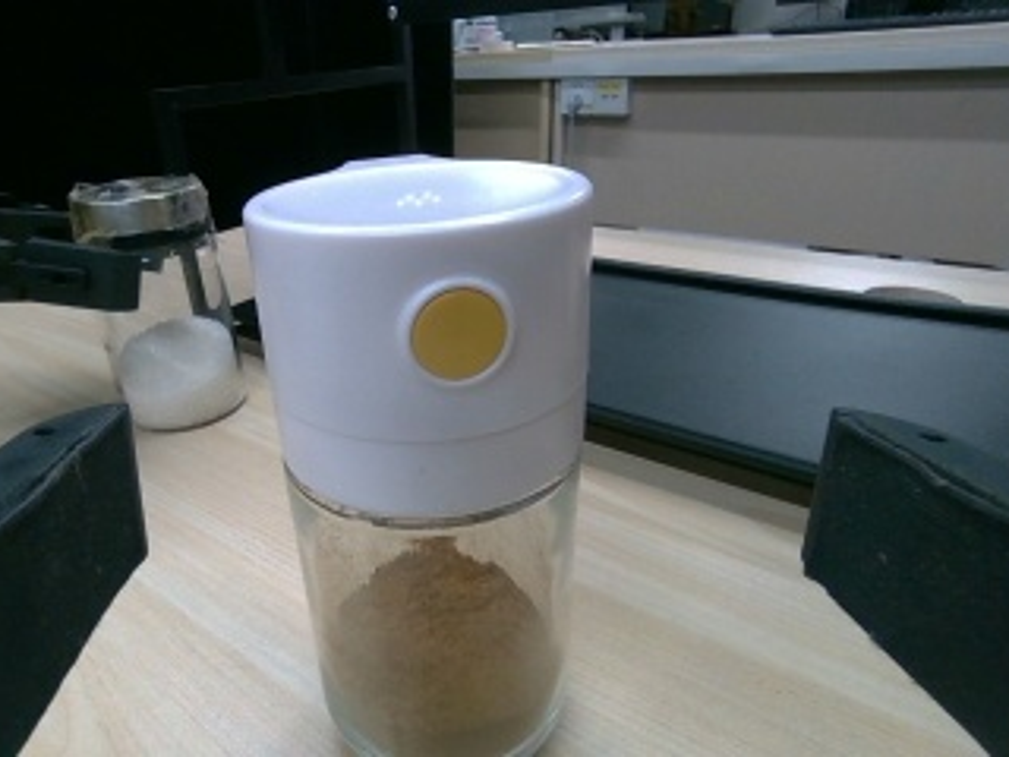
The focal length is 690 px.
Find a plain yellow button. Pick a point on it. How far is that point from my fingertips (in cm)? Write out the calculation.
Where the fingertips would meet: pixel (459, 418), depth ≈ 11.2 cm
Plain yellow button: pixel (458, 332), depth ≈ 11.5 cm
Forward = object depth − fingertip depth = 11.5 − 11.2 = 0.3 cm
Right of the fingertips ≈ 0.0 cm
Down from the fingertips ≈ -1.4 cm
Distance = √(forward² + right² + down²) = √(0.3² + 0.0² + (-1.4)²) = 1.4 cm
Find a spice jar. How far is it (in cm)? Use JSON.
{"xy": [427, 474], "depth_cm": 12.7}
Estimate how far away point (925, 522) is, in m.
0.076
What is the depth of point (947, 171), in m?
1.328
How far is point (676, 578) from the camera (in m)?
0.223
